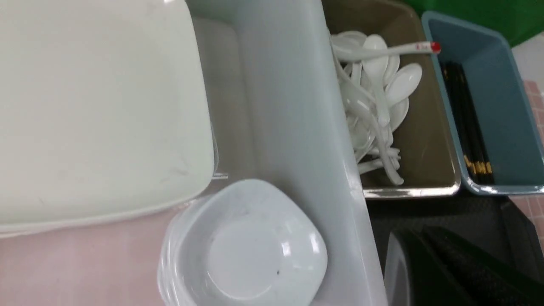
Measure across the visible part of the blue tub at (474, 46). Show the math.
Real span ≈ 29.6 cm
Edge pixels: (466, 21), (510, 194)
Span in pixels = √((510 − 466)² + (194 − 21)²) = 179 px
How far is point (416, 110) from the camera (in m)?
0.573
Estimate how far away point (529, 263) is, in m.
0.658
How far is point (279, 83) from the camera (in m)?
0.425
